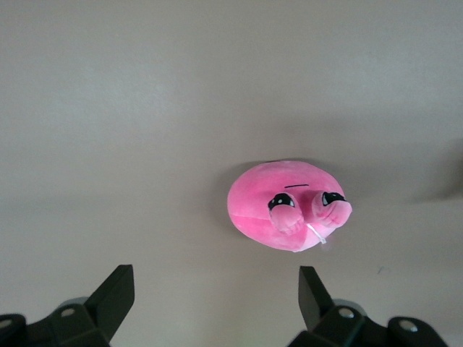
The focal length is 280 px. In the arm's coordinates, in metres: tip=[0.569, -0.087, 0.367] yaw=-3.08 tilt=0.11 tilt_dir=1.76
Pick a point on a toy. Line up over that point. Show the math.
Toy: pixel (286, 205)
Spot straight below the gripper: (225, 170)
Gap right in the picture ≈ 0.080 m
Gap up in the picture ≈ -0.014 m
Picture right, in the arm's axes = (cos(yaw), sin(yaw)) = (cos(-3.08), sin(-3.08)) = (-0.998, -0.062)
Picture up, in the arm's axes = (-sin(yaw), cos(yaw)) = (0.062, -0.998)
Move = gap right × picture right + gap up × picture up = 0.080 × (-0.998, -0.062) + (-0.014) × (0.062, -0.998) = (-0.081, 0.009) m
New position = tip + move = (0.569, -0.087) + (-0.081, 0.009) = (0.488, -0.078) m
Length of the move = √((-0.081)² + 0.009²) = 0.081 m
Already lined up (within 0.02 m)? 0.081 ≥ 0.02, so no
